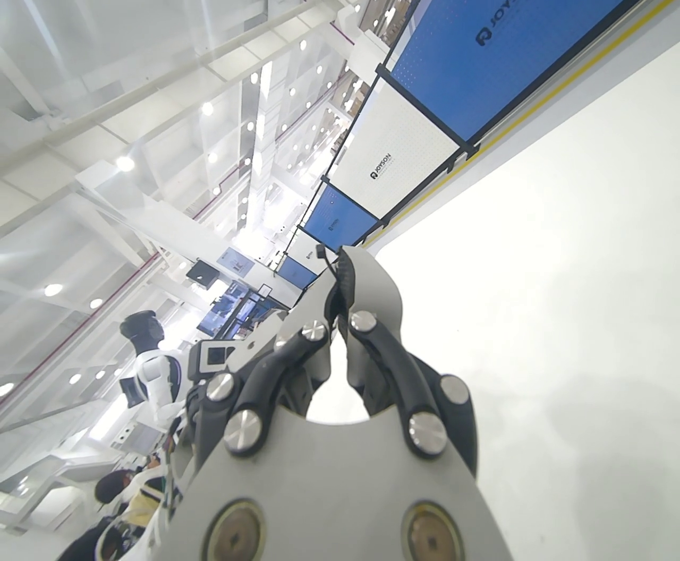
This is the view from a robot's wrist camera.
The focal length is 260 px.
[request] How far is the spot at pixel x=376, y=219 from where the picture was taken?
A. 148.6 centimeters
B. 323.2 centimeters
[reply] B
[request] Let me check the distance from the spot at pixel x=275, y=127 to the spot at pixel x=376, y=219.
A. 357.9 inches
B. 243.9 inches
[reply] B
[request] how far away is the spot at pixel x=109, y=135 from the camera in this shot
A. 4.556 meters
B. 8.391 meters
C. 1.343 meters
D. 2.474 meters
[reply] A
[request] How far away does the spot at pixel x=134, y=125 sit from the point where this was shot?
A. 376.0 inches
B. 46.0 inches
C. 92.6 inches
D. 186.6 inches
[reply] D
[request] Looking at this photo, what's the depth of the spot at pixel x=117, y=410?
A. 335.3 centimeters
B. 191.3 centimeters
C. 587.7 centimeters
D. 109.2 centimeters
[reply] C
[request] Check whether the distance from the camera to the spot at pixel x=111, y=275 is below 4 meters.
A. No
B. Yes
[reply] A
